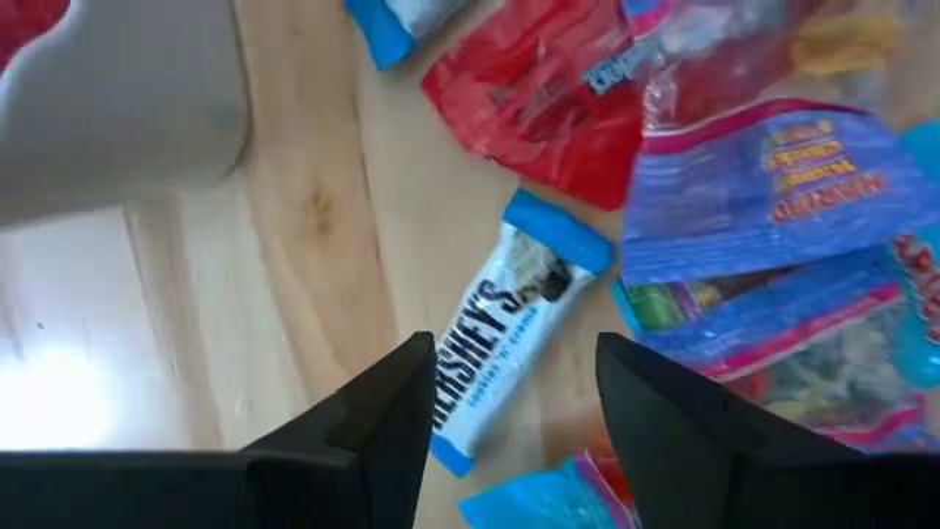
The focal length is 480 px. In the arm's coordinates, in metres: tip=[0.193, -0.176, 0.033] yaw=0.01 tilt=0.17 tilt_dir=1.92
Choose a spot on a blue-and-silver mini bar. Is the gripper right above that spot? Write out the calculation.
Blue-and-silver mini bar: at (505, 326)
Spot straight below the gripper: (515, 312)
Offset right in the image ≈ -0.003 m
Offset up in the image ≈ -0.004 m
Image right, in the arm's axes = (cos(yaw), sin(yaw)) = (cos(0.01), sin(0.01)) = (1.000, 0.010)
Image up, in the arm's axes = (-sin(yaw), cos(yaw)) = (-0.010, 1.000)
Move = offset right × image right + offset up × image up = -0.003 × (1.000, 0.010) + (-0.004) × (-0.010, 1.000) = (-0.003, -0.004) m
New position = tip + move = (0.193, -0.176) + (-0.003, -0.004) = (0.190, -0.180) m
Distance to move = √((-0.003)² + (-0.004)²) = 0.005 m
Lined up (within 0.02 m)? 0.005 < 0.02, so yes
